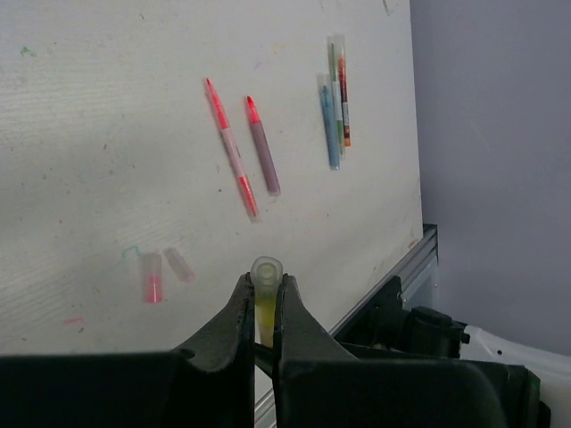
Which one's further back, pixel (145, 293) or pixel (283, 328)?
pixel (145, 293)
From where this photo was taken, how far away is pixel (71, 51)? Roughly is fine.
23 centimetres
If I'm looking through this camera, how far away is pixel (202, 230)? Roughly is fine.
32 centimetres
Guess how far pixel (13, 353) is from the lens. Roughly is fine.
22 centimetres
Check which of pixel (121, 341) and pixel (239, 136) is farther from the camera.
pixel (239, 136)
